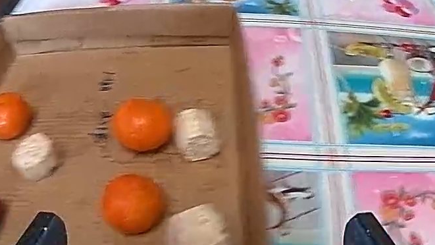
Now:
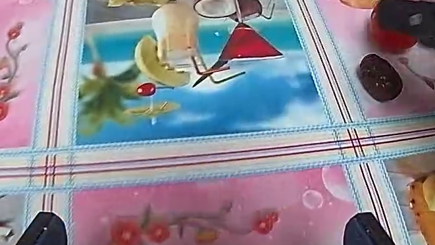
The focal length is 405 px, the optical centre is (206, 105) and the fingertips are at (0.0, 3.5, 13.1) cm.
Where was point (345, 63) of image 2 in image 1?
out of view
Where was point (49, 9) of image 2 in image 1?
[301, 49]
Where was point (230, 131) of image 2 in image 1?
out of view
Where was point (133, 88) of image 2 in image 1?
[378, 111]
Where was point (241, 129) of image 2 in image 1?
out of view
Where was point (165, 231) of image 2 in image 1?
[414, 200]
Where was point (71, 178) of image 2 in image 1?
[349, 164]
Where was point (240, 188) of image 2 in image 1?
out of view
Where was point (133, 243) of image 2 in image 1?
[396, 206]
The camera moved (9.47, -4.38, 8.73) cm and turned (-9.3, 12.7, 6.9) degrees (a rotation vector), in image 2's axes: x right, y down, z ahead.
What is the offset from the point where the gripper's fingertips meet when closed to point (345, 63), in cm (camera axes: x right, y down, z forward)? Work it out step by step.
Same point in image 1: out of view, so can't triangulate
Estimated depth ≈ 21.9 cm
Right of the camera ≈ 7.9 cm
Down from the camera ≈ -2.4 cm
From the fingertips = (right, down, depth) − fingertips = (7.9, -2.4, 21.9) − (0.0, 3.5, 13.1) = (7.9, -5.9, 8.8) cm
Between the fingers? no
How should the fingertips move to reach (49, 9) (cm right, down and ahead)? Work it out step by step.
Same point in image 1: (301, 49)
Lens distortion: too large to triangulate
Estimated depth ≈ 23.3 cm
Right of the camera ≈ -9.7 cm
Down from the camera ≈ -5.9 cm
From the fingertips = (right, down, depth) − fingertips = (-9.7, -5.9, 23.3) − (0.0, 3.5, 13.1) = (-9.7, -9.4, 10.2) cm
Between the fingers? no
